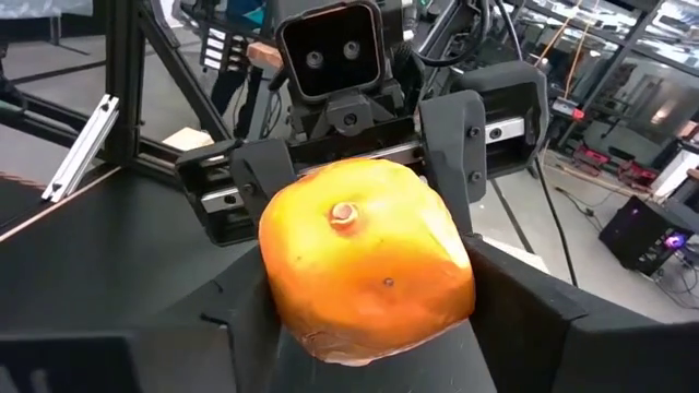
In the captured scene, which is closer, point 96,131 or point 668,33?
point 96,131

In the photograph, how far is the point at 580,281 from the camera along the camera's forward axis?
96.27 inches

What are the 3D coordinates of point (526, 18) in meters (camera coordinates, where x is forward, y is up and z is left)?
(3.733, 1.872, -1.895)

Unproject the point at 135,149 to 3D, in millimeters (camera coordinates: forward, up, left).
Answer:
(521, 68, 312)

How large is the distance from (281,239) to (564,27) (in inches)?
180.26

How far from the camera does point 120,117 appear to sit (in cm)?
48.7

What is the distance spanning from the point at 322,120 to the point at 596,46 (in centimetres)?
470.3

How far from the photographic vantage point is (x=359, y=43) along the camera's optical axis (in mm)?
168

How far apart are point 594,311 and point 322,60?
149mm

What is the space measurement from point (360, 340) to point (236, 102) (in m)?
1.710

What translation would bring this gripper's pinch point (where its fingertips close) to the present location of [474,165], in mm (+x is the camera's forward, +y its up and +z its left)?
(58, 32, -49)

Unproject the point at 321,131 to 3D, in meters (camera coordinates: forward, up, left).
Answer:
(0.179, 0.032, 0.013)

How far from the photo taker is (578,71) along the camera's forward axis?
3.852 meters

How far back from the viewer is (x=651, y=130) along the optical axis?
12.892ft

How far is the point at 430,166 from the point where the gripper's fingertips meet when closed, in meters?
0.050

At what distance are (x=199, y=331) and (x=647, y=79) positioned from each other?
507.4cm

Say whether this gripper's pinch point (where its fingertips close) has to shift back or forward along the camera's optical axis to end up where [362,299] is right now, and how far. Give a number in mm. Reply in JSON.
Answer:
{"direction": "back", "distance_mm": 28}

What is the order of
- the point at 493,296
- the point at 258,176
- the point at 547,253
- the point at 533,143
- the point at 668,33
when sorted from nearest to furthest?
the point at 493,296 < the point at 258,176 < the point at 533,143 < the point at 547,253 < the point at 668,33

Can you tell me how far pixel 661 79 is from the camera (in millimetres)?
3727

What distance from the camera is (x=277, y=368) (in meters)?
0.345

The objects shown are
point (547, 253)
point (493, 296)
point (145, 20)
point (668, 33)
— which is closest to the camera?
point (493, 296)

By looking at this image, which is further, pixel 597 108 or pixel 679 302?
pixel 597 108

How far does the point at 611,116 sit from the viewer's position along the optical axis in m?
3.998

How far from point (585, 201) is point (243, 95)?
3652mm

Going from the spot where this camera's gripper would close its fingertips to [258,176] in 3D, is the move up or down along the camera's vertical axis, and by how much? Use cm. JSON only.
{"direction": "up", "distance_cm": 2.7}

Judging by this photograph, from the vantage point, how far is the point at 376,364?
15.14 inches

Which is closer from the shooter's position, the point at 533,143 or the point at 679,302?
the point at 533,143
